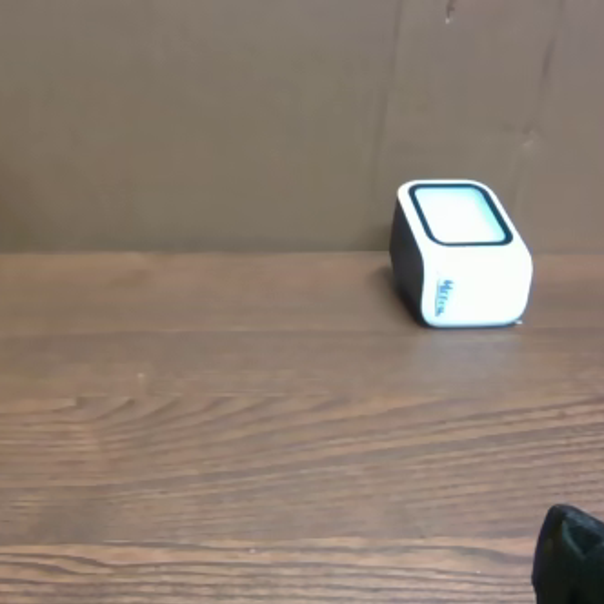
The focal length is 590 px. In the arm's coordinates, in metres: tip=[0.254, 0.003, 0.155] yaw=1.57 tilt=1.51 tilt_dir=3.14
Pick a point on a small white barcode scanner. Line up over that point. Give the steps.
Small white barcode scanner: at (459, 253)
Where the gripper would land: below the picture
Gap right in the picture ≈ 0.195 m
Gap up in the picture ≈ 0.367 m
Picture right, in the arm's axes = (cos(yaw), sin(yaw)) = (cos(1.57), sin(1.57)) = (0.001, 1.000)
Picture up, in the arm's axes = (-sin(yaw), cos(yaw)) = (-1.000, 0.001)
Move = gap right × picture right + gap up × picture up = 0.195 × (0.001, 1.000) + 0.367 × (-1.000, 0.001) = (-0.367, 0.195) m
Goal = tip + move = (0.254, 0.003) + (-0.367, 0.195) = (-0.113, 0.198) m
Distance to move = √((-0.367)² + 0.195²) = 0.416 m
Lined up to begin with (within 0.02 m)? 0.416 ≥ 0.02, so no
